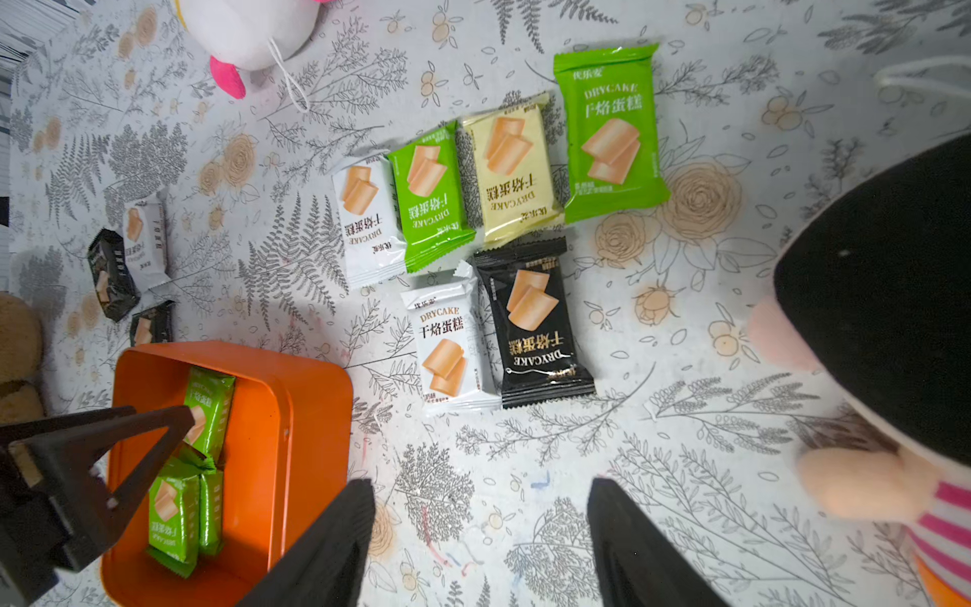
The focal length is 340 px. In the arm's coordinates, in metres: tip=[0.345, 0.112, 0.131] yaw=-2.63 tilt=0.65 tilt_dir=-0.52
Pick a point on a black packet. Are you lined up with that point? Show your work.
Black packet: at (544, 374)
Spot straight below the gripper: (551, 411)
Offset right in the image ≈ -0.002 m
Offset up in the image ≈ 0.022 m
Image right, in the arm's axes = (cos(yaw), sin(yaw)) = (cos(-2.63), sin(-2.63)) = (-0.872, -0.490)
Image up, in the arm's axes = (-sin(yaw), cos(yaw)) = (0.490, -0.872)
Move = offset right × image right + offset up × image up = -0.002 × (-0.872, -0.490) + 0.022 × (0.490, -0.872) = (0.013, -0.018) m
Target = tip + move = (0.345, 0.112) + (0.013, -0.018) = (0.358, 0.094) m
Length of the move = √(0.013² + (-0.018)²) = 0.022 m
Lined up (within 0.02 m)? 0.022 ≥ 0.02, so no
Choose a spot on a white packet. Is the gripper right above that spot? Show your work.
White packet: at (440, 306)
Spot straight below the gripper: (551, 411)
Offset right in the image ≈ -0.066 m
Offset up in the image ≈ 0.058 m
Image right, in the arm's axes = (cos(yaw), sin(yaw)) = (cos(-2.63), sin(-2.63)) = (-0.872, -0.490)
Image up, in the arm's axes = (-sin(yaw), cos(yaw)) = (0.490, -0.872)
Move = offset right × image right + offset up × image up = -0.066 × (-0.872, -0.490) + 0.058 × (0.490, -0.872) = (0.086, -0.018) m
Target = tip + move = (0.345, 0.112) + (0.086, -0.018) = (0.431, 0.094) m
Length of the move = √(0.086² + (-0.018)²) = 0.088 m
Lined up (within 0.02 m)? 0.088 ≥ 0.02, so no
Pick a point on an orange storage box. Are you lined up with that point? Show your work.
Orange storage box: at (288, 433)
Spot straight below the gripper: (551, 411)
Offset right in the image ≈ -0.150 m
Offset up in the image ≈ -0.016 m
Image right, in the arm's axes = (cos(yaw), sin(yaw)) = (cos(-2.63), sin(-2.63)) = (-0.872, -0.490)
Image up, in the arm's axes = (-sin(yaw), cos(yaw)) = (0.490, -0.872)
Move = offset right × image right + offset up × image up = -0.150 × (-0.872, -0.490) + (-0.016) × (0.490, -0.872) = (0.123, 0.087) m
Target = tip + move = (0.345, 0.112) + (0.123, 0.087) = (0.468, 0.199) m
Length of the move = √(0.123² + 0.087²) = 0.151 m
Lined up (within 0.02 m)? 0.151 ≥ 0.02, so no
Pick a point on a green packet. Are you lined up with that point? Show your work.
Green packet: at (605, 79)
Spot straight below the gripper: (551, 411)
Offset right in the image ≈ 0.033 m
Offset up in the image ≈ 0.169 m
Image right, in the arm's axes = (cos(yaw), sin(yaw)) = (cos(-2.63), sin(-2.63)) = (-0.872, -0.490)
Image up, in the arm's axes = (-sin(yaw), cos(yaw)) = (0.490, -0.872)
Move = offset right × image right + offset up × image up = 0.033 × (-0.872, -0.490) + 0.169 × (0.490, -0.872) = (0.054, -0.164) m
Target = tip + move = (0.345, 0.112) + (0.054, -0.164) = (0.399, -0.052) m
Length of the move = √(0.054² + (-0.164)²) = 0.173 m
Lined up (within 0.02 m)? 0.173 ≥ 0.02, so no
